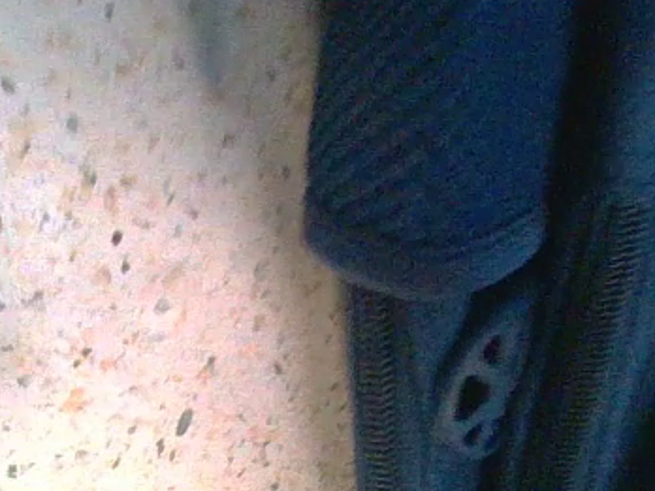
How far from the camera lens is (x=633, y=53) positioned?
0.362ft

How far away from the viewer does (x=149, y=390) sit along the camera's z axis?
13.4 cm

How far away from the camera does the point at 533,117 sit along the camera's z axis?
0.107 metres

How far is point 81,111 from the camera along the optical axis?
0.113m

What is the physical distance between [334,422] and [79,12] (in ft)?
0.371

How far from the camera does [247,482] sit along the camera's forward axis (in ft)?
0.526

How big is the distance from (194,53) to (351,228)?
1.81 inches

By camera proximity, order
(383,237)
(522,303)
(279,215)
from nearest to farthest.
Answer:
(383,237) → (522,303) → (279,215)

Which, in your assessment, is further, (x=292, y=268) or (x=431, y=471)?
(x=292, y=268)

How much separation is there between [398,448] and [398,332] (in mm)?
22

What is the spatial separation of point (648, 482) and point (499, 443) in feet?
0.154

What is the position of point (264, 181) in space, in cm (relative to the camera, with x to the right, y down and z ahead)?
(-1.2, -1.2, 14.6)

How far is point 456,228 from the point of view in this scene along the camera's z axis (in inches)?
3.98

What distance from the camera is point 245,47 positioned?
13.5 cm

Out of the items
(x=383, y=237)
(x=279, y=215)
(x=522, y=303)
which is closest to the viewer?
(x=383, y=237)

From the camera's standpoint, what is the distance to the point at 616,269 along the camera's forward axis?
12.3 centimetres

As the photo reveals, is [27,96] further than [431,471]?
No

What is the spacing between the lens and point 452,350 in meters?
0.120

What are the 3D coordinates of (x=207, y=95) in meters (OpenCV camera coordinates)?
(-0.021, -0.026, 0.131)

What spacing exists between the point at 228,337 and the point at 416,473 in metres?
0.047

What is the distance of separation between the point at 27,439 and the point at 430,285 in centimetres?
6.9

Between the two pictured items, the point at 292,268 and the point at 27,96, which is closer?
the point at 27,96

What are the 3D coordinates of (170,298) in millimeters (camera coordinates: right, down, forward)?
(-28, 10, 133)
